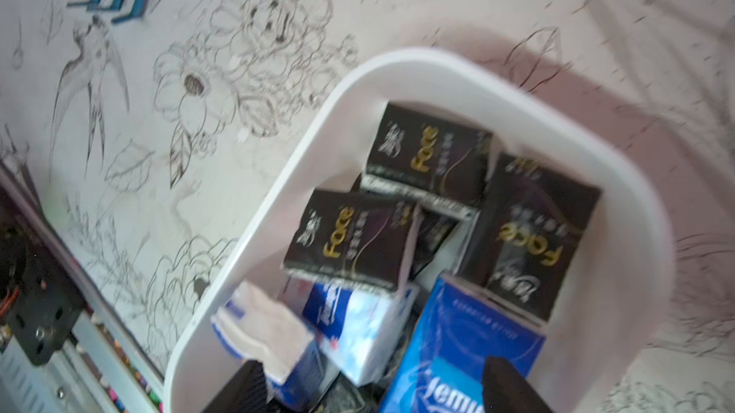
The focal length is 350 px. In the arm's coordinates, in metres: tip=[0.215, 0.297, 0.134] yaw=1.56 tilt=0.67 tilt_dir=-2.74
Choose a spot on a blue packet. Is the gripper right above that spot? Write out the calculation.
Blue packet: at (432, 411)
Where the gripper would land: (422, 321)
Gap right in the picture ≈ 0.004 m
Gap up in the picture ≈ -0.036 m
Picture right, in the arm's axes = (cos(yaw), sin(yaw)) = (cos(1.56), sin(1.56)) = (0.011, 1.000)
Picture up, in the arm's axes = (-sin(yaw), cos(yaw)) = (-1.000, 0.011)
Move = gap right · picture right + gap up · picture up = 0.004 · (0.011, 1.000) + (-0.036) · (-1.000, 0.011) = (0.036, 0.004) m
Goal = tip + move = (0.215, 0.297) + (0.036, 0.004) = (0.251, 0.301) m
Length of the move = √(0.036² + 0.004²) = 0.036 m
Lined up (within 0.02 m)? 0.036 ≥ 0.02, so no
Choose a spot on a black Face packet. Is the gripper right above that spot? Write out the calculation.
Black Face packet: at (531, 223)
Where the gripper would land: (422, 321)
Gap right in the picture ≈ 0.050 m
Gap up in the picture ≈ 0.043 m
Picture right, in the arm's axes = (cos(yaw), sin(yaw)) = (cos(1.56), sin(1.56)) = (0.011, 1.000)
Picture up, in the arm's axes = (-sin(yaw), cos(yaw)) = (-1.000, 0.011)
Move = gap right · picture right + gap up · picture up = 0.050 · (0.011, 1.000) + 0.043 · (-1.000, 0.011) = (-0.042, 0.050) m
Goal = tip + move = (0.215, 0.297) + (-0.042, 0.050) = (0.173, 0.347) m
Length of the move = √((-0.042)² + 0.050²) = 0.065 m
Lined up (within 0.02 m)? 0.065 ≥ 0.02, so no
